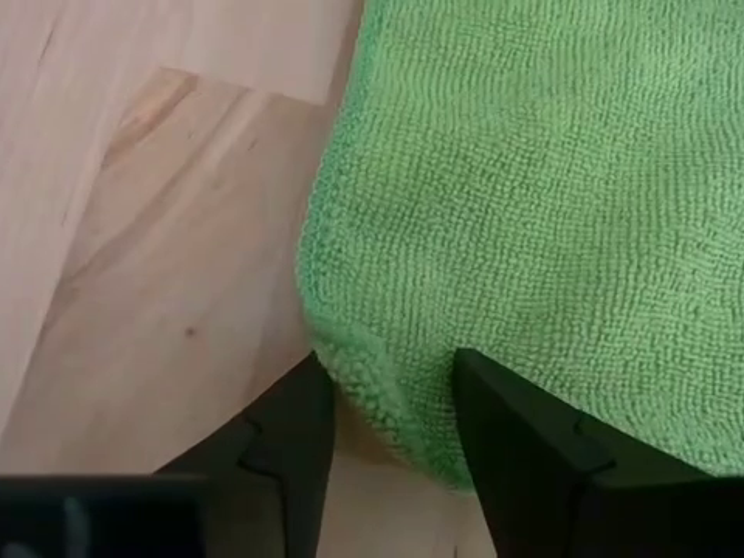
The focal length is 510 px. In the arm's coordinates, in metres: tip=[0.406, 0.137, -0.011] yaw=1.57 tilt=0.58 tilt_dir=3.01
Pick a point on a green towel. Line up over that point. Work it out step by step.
Green towel: at (580, 219)
Where the gripper would land: (403, 366)
Gap right in the picture ≈ 0.044 m
Gap up in the picture ≈ 0.036 m
Picture right, in the arm's axes = (cos(yaw), sin(yaw)) = (cos(1.57), sin(1.57)) = (0.001, 1.000)
Picture up, in the arm's axes = (-sin(yaw), cos(yaw)) = (-1.000, 0.001)
Move = gap right × picture right + gap up × picture up = 0.044 × (0.001, 1.000) + 0.036 × (-1.000, 0.001) = (-0.036, 0.044) m
Goal = tip + move = (0.406, 0.137) + (-0.036, 0.044) = (0.370, 0.181) m
Length of the move = √((-0.036)² + 0.044²) = 0.057 m
Lined up before the move (within 0.02 m)? 0.057 ≥ 0.02, so no
